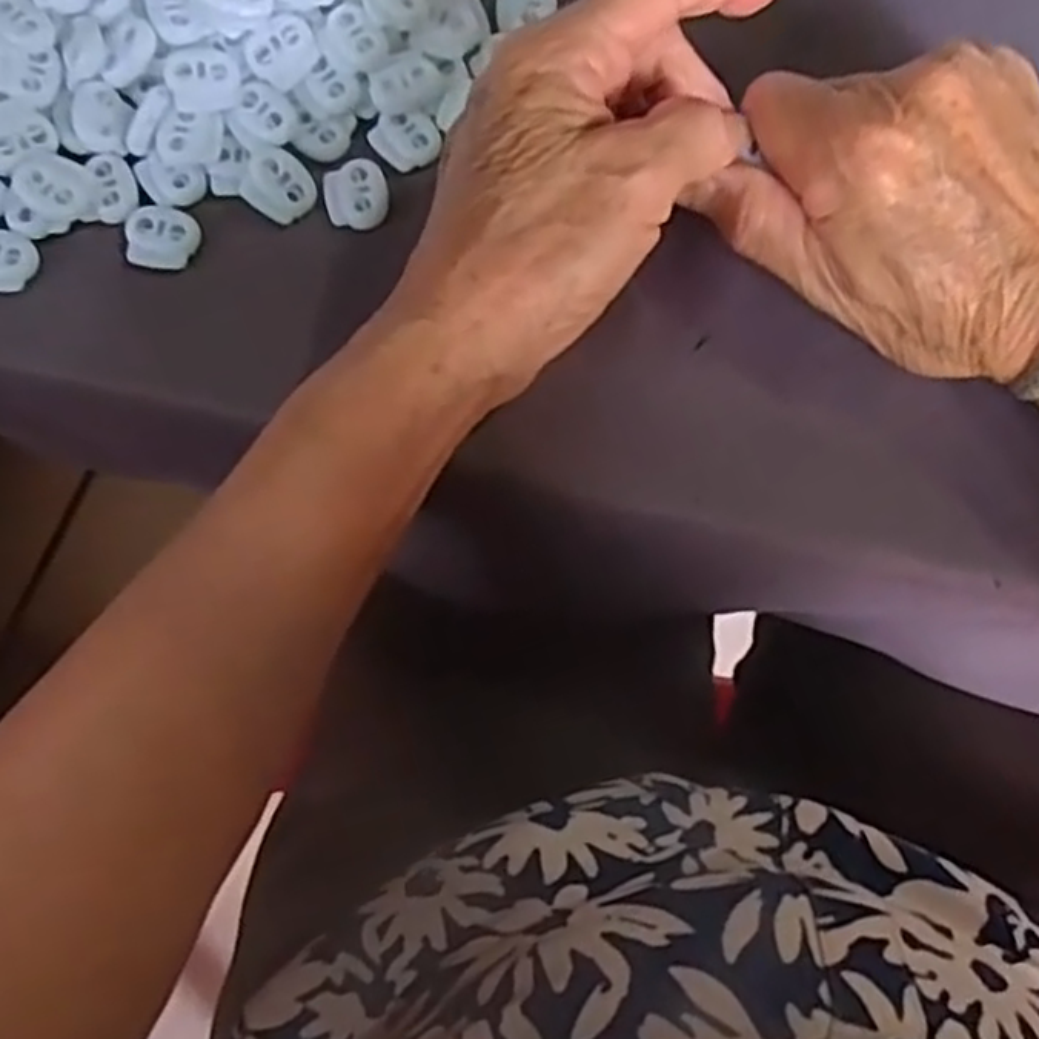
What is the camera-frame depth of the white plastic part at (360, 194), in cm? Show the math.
Edges: (358, 158), (358, 231)
True span across the line of sight ≈ 2.3 cm
Apparent span = 231 - 158 = 73 px
Focal length ≈ 1020 px
Distance = focal length * true span / apparent span = 1020 * 2.3 / 73 = 32.1 cm
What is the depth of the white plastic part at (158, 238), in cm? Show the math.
Edges: (124, 237), (201, 237)
True span across the line of sight ≈ 2.4 cm
Apparent span = 201 - 124 = 77 px
Distance = focal length * true span / apparent span = 1020 * 2.4 / 77 = 31.8 cm
